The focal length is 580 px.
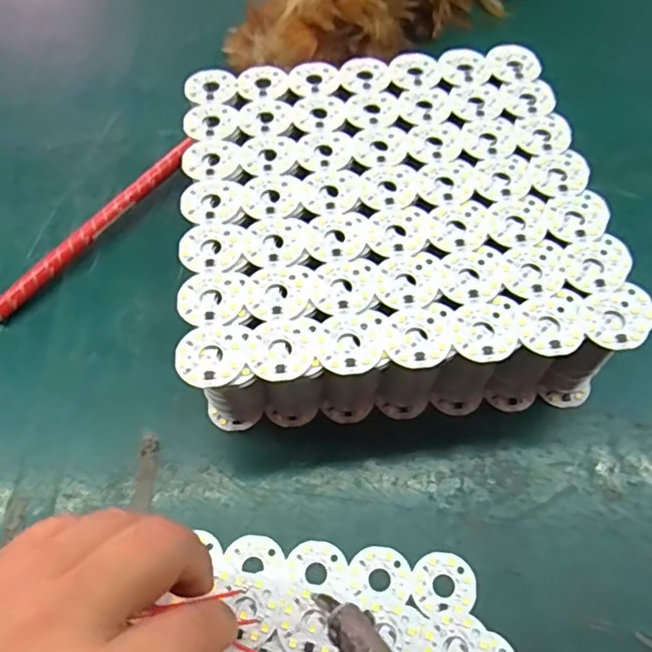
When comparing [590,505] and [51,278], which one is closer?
[590,505]

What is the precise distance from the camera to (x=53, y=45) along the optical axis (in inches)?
19.33

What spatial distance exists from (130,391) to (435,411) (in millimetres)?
172

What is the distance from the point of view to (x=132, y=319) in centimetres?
35.3

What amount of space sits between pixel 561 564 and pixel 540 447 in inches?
2.41

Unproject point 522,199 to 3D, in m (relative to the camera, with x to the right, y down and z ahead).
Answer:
(0.102, -0.065, 0.307)

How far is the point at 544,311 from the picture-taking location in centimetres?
27.0

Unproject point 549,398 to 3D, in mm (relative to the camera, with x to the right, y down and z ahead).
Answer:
(126, 41, 325)

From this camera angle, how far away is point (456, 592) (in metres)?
0.27

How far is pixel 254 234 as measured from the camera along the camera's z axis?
0.30 metres

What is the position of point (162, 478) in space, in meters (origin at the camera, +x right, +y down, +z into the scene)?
(-0.086, 0.080, 0.303)

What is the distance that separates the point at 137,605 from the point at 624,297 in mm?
244

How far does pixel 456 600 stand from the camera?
0.27m

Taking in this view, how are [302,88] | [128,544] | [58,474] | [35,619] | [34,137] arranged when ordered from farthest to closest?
[34,137]
[302,88]
[58,474]
[128,544]
[35,619]

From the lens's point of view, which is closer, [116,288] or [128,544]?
[128,544]

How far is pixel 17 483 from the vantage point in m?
0.30

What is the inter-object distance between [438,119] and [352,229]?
97mm

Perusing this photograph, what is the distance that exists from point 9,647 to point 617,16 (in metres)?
0.60

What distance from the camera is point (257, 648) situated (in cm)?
24.0

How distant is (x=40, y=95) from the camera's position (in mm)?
461

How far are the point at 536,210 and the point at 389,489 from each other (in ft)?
0.53

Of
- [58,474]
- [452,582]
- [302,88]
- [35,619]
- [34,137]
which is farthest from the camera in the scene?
[34,137]

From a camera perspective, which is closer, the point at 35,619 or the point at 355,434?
the point at 35,619
